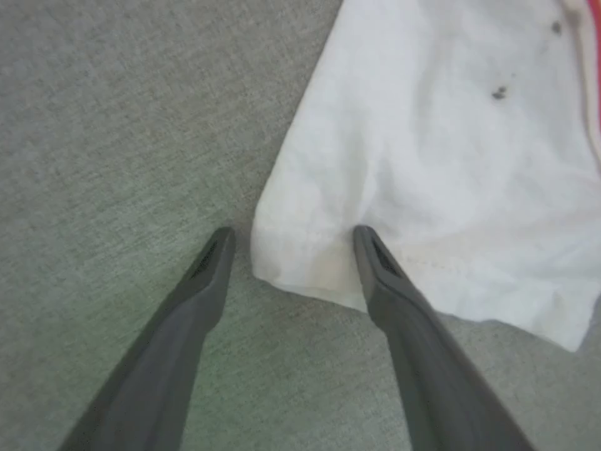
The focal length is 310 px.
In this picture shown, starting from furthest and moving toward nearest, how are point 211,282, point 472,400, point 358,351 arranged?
1. point 358,351
2. point 211,282
3. point 472,400

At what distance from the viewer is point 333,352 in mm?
103

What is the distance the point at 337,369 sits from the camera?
105mm

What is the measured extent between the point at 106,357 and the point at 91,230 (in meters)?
0.042

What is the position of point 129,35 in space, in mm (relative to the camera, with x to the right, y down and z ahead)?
(-47, -52, 78)

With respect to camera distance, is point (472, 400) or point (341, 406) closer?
point (472, 400)

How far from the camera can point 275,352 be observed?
100 mm

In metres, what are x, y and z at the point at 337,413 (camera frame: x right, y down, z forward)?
(0.013, 0.066, 0.109)

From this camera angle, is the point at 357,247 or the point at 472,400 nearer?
the point at 472,400

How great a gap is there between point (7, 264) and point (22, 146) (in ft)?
0.117

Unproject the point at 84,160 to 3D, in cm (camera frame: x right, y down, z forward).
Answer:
(-6.1, -1.9, 8.2)

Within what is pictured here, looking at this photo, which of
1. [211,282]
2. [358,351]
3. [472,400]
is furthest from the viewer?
[358,351]

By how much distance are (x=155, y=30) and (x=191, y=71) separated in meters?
0.015

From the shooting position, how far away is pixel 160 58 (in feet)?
0.262

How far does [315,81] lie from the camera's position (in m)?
0.083

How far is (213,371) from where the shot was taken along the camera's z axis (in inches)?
3.91

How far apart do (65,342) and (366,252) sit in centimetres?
9.8

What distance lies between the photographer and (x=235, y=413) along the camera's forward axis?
10.4 cm

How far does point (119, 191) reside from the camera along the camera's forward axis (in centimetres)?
8.5

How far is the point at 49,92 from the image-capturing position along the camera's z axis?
0.078m

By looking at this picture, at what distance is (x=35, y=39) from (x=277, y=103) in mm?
69

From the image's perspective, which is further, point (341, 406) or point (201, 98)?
point (341, 406)
